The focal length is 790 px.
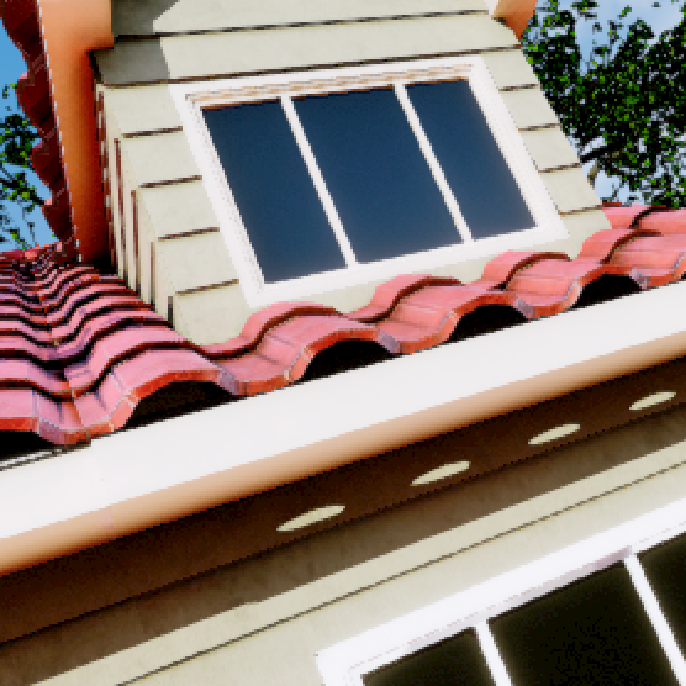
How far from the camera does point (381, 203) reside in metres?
3.63

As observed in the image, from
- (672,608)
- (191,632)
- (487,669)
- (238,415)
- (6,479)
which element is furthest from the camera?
(672,608)

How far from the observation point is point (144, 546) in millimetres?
2760

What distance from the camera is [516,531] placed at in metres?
3.06

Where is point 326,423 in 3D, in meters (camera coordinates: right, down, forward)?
(-0.04, 0.26, 2.55)

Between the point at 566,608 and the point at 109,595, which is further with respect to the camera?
the point at 566,608

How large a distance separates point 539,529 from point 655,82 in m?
21.7

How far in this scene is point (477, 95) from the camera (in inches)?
158

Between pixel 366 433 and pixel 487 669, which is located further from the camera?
pixel 487 669

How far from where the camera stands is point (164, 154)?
3426 millimetres

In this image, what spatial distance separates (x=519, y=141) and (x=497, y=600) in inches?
87.9

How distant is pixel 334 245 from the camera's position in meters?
3.48

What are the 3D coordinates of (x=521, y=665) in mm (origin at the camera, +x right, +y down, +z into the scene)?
(687, 1229, 2887)

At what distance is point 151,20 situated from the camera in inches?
146

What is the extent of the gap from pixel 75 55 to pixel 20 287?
1.92 m

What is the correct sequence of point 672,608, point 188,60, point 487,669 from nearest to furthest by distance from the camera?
point 487,669, point 672,608, point 188,60

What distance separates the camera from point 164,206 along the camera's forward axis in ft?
10.9

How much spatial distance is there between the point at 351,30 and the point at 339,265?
1293 mm

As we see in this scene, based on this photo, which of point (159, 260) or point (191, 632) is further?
point (159, 260)

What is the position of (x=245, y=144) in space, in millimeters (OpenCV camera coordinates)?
(-411, -867, 3607)

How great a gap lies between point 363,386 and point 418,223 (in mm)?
1243

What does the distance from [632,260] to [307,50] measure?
1.81 metres

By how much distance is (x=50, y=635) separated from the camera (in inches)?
102
